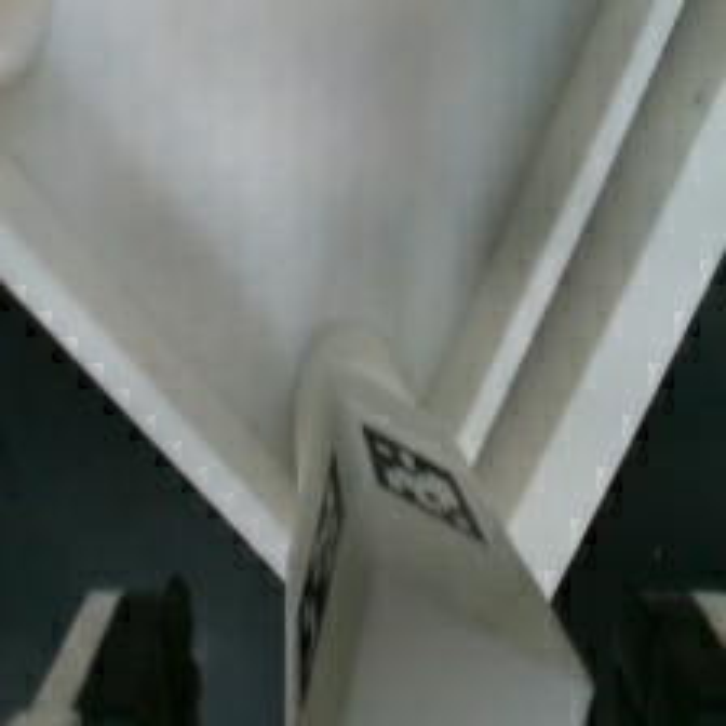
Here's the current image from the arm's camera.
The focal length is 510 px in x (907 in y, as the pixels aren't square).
In this picture, how far from the camera is the surface at (630, 325)?
roughly 14.2 cm
Next, the distance between the surface at (283, 95) and the surface at (559, 95).
roughly 8.3 cm
distance from camera to the surface at (283, 95)?
roughly 14.3 cm
Distance between the surface at (646, 481) and the surface at (144, 89) please
roughly 18.0 cm
